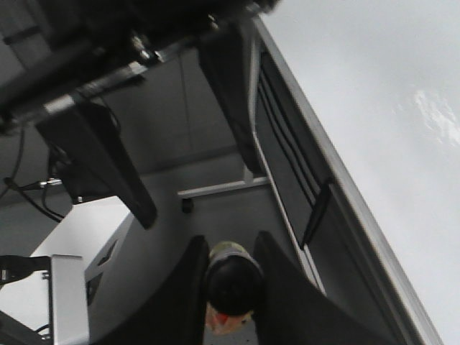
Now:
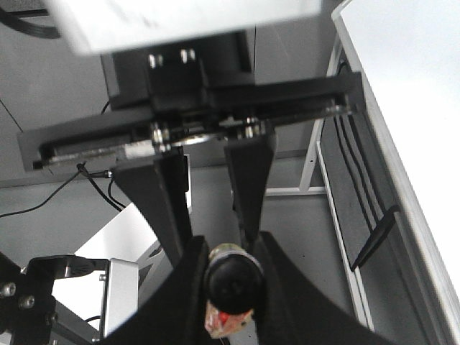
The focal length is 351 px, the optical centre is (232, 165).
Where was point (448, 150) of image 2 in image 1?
[365, 118]
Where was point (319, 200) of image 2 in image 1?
[264, 190]
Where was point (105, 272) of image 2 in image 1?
[47, 271]
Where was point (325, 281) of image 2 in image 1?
hidden
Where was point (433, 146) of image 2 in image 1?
[352, 116]
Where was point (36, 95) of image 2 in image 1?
out of view
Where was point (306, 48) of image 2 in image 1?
hidden
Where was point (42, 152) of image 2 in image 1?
out of view
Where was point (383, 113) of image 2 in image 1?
[306, 93]
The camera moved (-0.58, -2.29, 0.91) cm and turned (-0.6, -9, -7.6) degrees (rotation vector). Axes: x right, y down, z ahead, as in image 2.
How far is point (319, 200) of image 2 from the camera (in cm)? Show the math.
Same point in image 1: (264, 190)
Lens distortion: small
Without the rotation = (264, 190) rotated by (0.6, 9, 7.6) degrees = (317, 195)
Parallax in y = 195 - 200 = -5 px, too small to triangulate
Depth by eye ~ 153.6 cm
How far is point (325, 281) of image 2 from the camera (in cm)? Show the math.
Same point in image 1: hidden, so can't triangulate
Depth by eye ~ 131.8 cm
